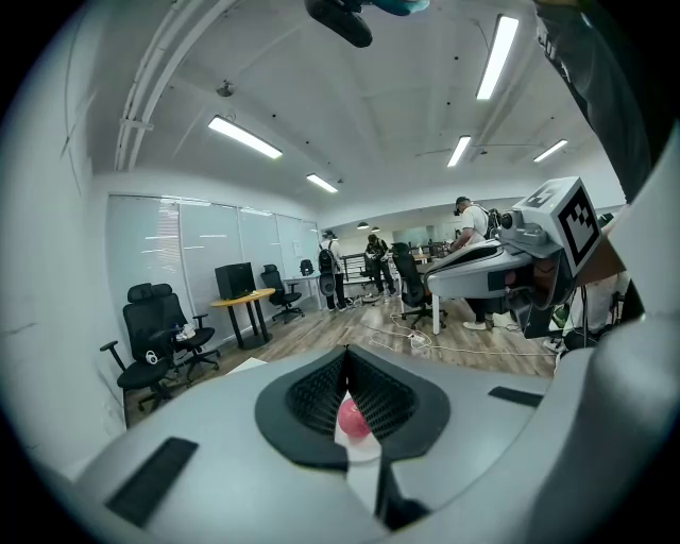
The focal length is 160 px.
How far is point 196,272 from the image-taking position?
1.885m

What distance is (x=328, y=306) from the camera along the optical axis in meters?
3.248

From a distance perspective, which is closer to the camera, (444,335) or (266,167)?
(444,335)

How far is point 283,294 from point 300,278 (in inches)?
19.03

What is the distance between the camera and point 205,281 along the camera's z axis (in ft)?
6.599

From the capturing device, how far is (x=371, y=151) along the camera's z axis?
136.45 inches

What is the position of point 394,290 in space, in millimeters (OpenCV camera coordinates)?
(1232, 495, 3675)

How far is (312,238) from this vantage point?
16.326 ft

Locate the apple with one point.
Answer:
(352,420)

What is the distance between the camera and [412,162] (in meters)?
3.891

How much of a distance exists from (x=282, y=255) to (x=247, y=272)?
1.523 metres

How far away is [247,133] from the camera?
1.476 m

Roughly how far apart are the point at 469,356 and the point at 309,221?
4932 mm

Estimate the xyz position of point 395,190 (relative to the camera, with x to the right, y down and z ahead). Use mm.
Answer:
(1591, -2372, 4396)

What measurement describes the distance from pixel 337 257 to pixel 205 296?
89.87 inches

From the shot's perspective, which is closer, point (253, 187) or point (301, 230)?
point (253, 187)

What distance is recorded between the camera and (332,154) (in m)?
3.477
